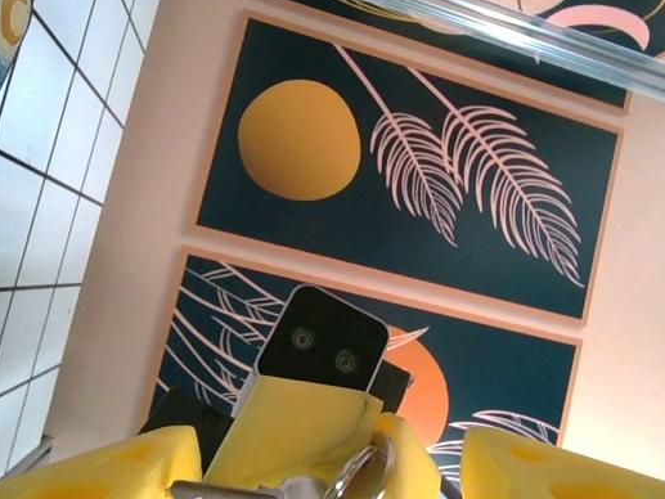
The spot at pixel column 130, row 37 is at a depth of 57.6 cm.
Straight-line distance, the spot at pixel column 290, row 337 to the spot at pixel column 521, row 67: 75.8 cm.
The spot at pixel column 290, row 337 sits 19.3 cm from the camera.
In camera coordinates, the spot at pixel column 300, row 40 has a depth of 74.6 cm.
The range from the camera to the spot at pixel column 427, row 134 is 77.5 cm.
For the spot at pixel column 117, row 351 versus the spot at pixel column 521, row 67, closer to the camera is the spot at pixel column 117, row 351.
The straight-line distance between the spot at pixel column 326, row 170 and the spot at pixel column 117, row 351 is 38.1 cm.
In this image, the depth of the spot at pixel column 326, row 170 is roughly 74.3 cm.
